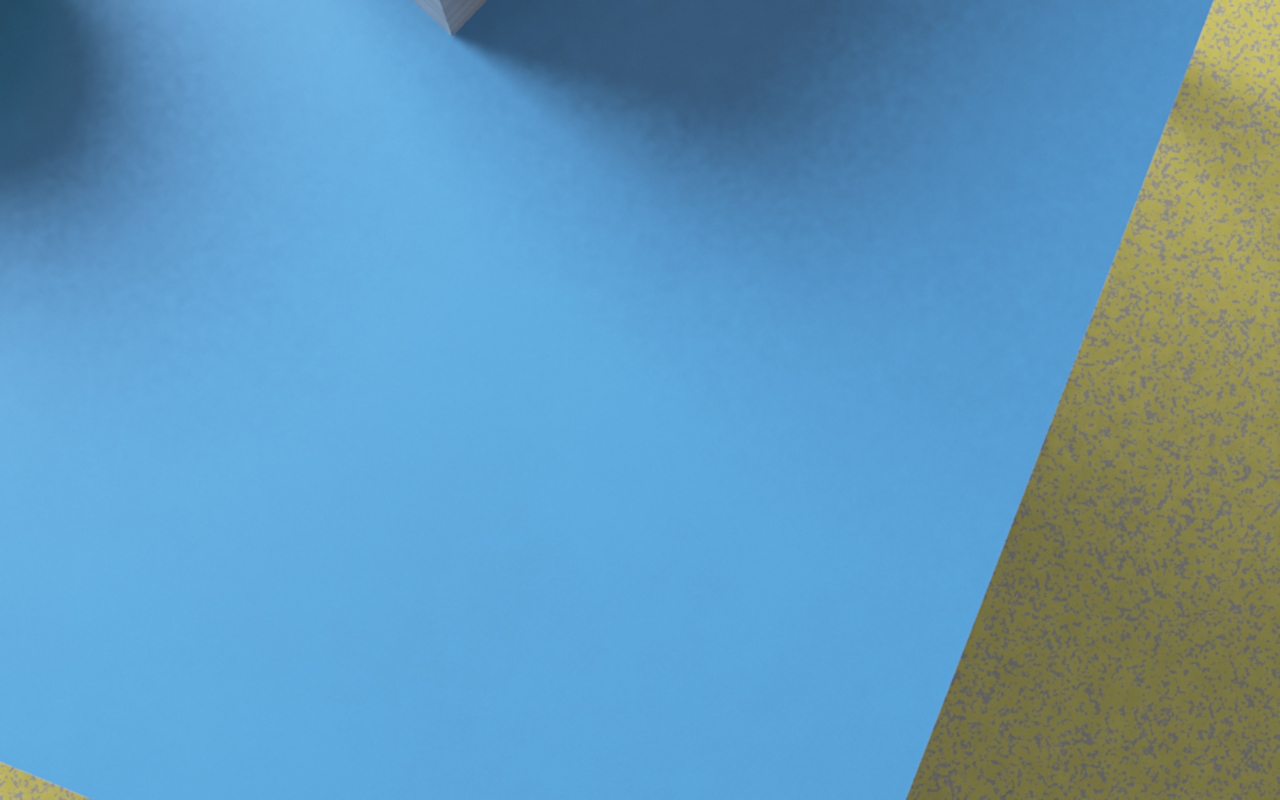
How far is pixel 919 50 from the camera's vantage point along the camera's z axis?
1.423ft

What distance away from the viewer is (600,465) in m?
0.426

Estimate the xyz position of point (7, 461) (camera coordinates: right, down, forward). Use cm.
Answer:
(-11.9, 1.2, 42.7)

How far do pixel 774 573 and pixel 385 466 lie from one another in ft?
0.248

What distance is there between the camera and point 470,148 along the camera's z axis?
432mm

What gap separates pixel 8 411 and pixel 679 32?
0.479ft

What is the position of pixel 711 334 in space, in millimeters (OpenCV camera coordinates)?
(14, -12, 429)

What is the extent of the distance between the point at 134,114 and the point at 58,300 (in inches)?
1.51

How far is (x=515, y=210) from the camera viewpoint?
0.431m

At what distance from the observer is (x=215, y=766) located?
0.421m

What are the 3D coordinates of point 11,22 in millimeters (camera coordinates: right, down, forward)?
(-121, -72, 435)

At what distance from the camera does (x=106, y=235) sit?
431 millimetres

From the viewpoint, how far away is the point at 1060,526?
73.5cm

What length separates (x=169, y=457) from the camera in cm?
42.7

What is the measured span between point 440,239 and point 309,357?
0.033 meters

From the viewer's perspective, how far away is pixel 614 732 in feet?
1.383

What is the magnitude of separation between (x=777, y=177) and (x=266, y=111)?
0.098 meters

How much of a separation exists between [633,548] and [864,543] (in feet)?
0.142
